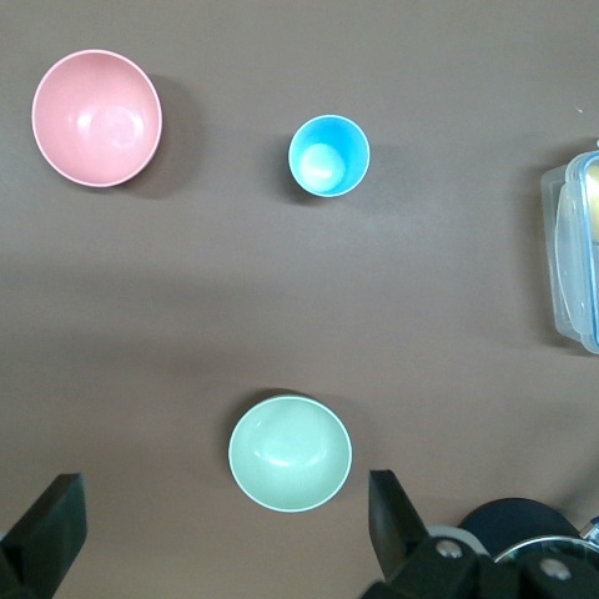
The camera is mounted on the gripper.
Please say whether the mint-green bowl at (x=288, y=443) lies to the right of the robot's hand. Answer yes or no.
Yes
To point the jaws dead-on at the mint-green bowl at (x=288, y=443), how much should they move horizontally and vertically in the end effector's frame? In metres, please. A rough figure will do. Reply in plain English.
In the tool frame, pointing the fingers straight at the mint-green bowl at (x=288, y=443) calls for a shift of 0.05 m right and 0.16 m down.
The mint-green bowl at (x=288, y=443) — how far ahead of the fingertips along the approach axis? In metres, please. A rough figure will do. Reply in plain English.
Counting only the direction the gripper points, the mint-green bowl at (x=288, y=443) is ahead of the jaw tips by 0.40 m.
